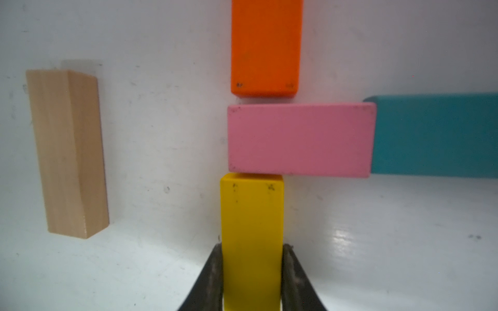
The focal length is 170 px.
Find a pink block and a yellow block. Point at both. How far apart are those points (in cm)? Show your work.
Pink block: pixel (298, 140), depth ≈ 7.3 cm
Yellow block: pixel (252, 213), depth ≈ 8.0 cm
Offset across the image ≈ 3.6 cm
Depth offset = 8.0 - 7.3 = 0.7 cm
Total distance = sqrt(offset across the image^2 + depth offset^2) = sqrt(3.6^2 + 0.7^2) = 3.7 cm
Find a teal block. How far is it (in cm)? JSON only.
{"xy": [436, 135], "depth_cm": 6.4}
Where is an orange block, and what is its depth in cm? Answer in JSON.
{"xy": [265, 48], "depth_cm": 7.1}
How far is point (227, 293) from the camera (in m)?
0.086
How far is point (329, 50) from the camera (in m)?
0.075
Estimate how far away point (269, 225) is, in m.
0.080
